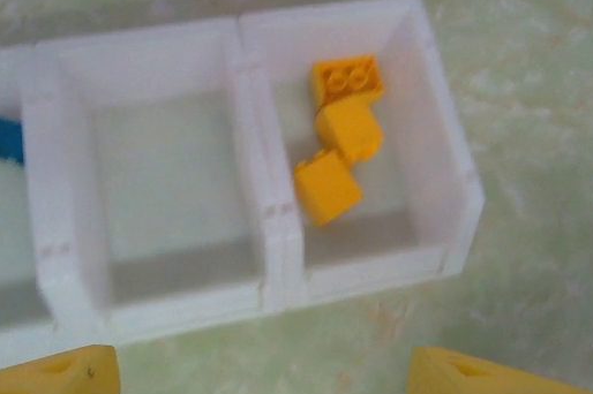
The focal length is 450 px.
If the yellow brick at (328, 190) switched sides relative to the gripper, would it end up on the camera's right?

no

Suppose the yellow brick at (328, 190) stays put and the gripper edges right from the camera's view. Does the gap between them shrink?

yes

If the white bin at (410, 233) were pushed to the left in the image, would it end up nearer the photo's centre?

yes

